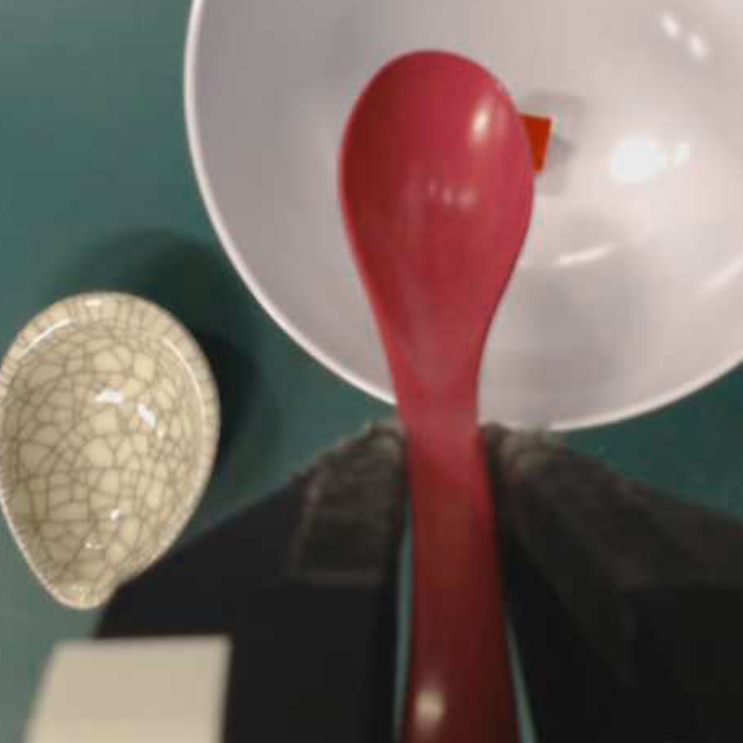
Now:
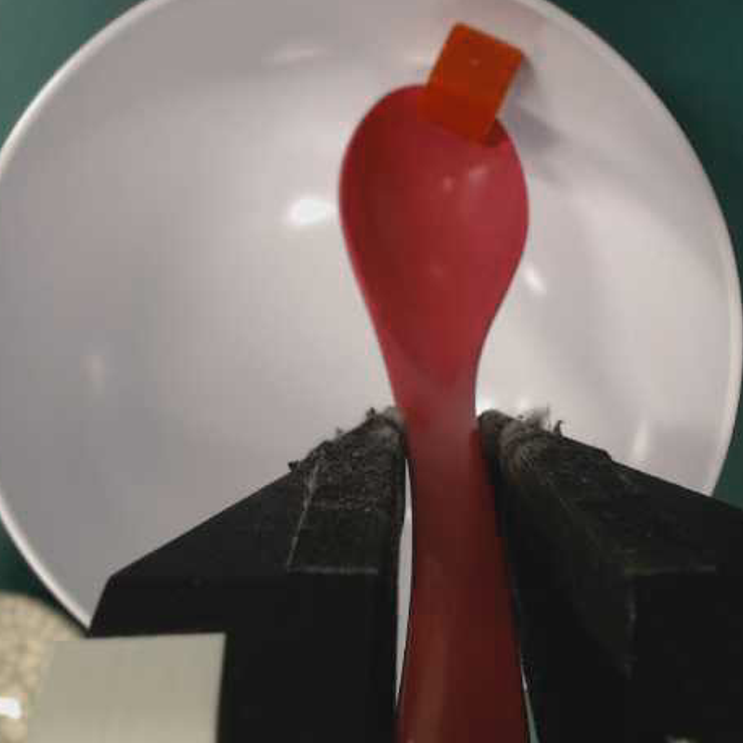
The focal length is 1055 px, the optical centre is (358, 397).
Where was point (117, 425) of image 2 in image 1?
[289, 141]
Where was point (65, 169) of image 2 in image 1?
out of view
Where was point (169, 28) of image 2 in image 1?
out of view
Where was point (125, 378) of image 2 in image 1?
[303, 104]
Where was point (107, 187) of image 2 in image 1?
out of view
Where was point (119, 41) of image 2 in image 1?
out of view
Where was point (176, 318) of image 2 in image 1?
[354, 68]
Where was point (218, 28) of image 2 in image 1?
out of view
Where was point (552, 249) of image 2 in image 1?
[705, 67]
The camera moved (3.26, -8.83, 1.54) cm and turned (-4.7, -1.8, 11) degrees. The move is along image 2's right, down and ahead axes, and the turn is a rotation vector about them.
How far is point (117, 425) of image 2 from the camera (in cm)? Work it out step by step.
Same point in image 1: (289, 141)
Lens distortion: small
Without the rotation = (289, 141) rotated by (4.7, 1.8, -11) degrees = (264, 64)
Disparity in y = 64 - 425 = -361 px
Pixels from centre = 64 - 397 = -333 px
Depth = (focal length * move down - pixels from centre * move ahead) / disparity = (1055 * (-8.83) - (-333) * 1.54) / (-361) = (-9315.65 - (-512.82)) / (-361) = -8802.83 / (-361) = 24.4 cm
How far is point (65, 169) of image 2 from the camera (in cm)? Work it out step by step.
Same point in image 1: out of view, so can't triangulate
Estimated depth ~ 21.3 cm
